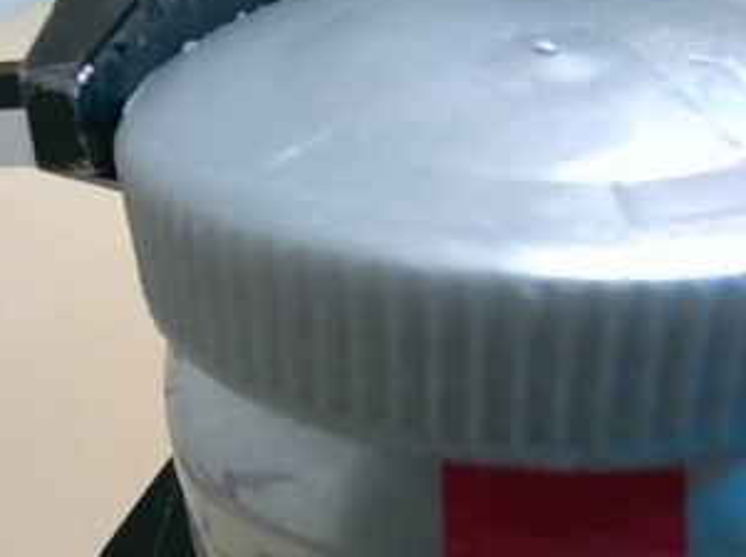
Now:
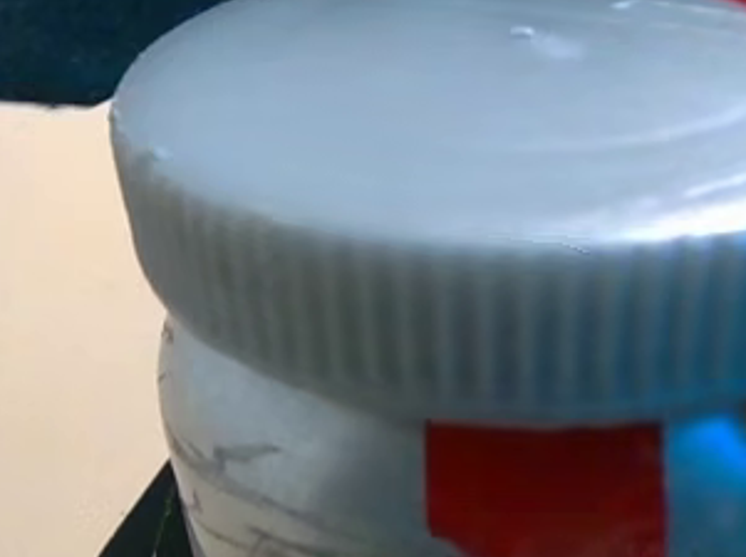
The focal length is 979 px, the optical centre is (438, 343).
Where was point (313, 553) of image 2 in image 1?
moved
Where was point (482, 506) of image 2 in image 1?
moved
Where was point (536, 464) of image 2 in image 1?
moved
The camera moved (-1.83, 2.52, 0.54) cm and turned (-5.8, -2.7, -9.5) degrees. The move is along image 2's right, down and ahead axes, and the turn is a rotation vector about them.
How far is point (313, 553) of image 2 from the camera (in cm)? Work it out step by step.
In image 1: it moved, so can't triangulate
Depth ≈ 6.7 cm
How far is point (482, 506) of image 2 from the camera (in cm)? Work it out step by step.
In image 1: it moved, so can't triangulate
Depth ≈ 6.3 cm
